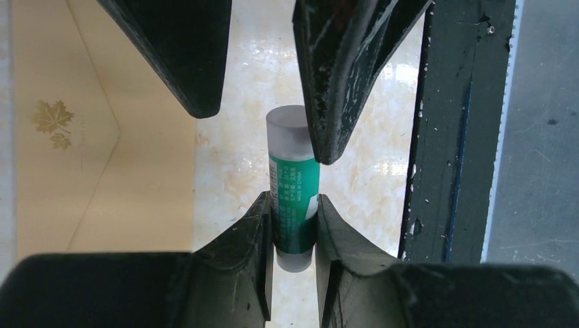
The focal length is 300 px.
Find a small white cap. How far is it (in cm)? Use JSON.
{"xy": [294, 263], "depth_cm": 12.8}
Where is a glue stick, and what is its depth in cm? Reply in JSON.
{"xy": [294, 167], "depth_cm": 10.0}
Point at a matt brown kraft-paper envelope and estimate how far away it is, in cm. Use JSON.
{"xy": [105, 126], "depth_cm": 20.5}
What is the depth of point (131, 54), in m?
0.206
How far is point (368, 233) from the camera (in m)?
0.297
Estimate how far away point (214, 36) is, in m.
0.098
